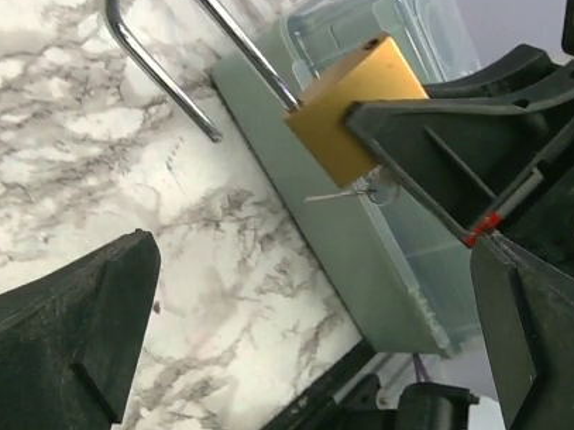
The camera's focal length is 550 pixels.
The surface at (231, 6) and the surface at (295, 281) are 31 cm apart.
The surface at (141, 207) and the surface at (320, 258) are 24 cm apart.
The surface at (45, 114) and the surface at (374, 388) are 47 cm apart.
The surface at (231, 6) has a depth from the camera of 61 cm.
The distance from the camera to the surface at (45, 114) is 41 cm.
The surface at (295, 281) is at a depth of 60 cm.
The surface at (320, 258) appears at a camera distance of 64 cm.
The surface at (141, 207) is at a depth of 46 cm.
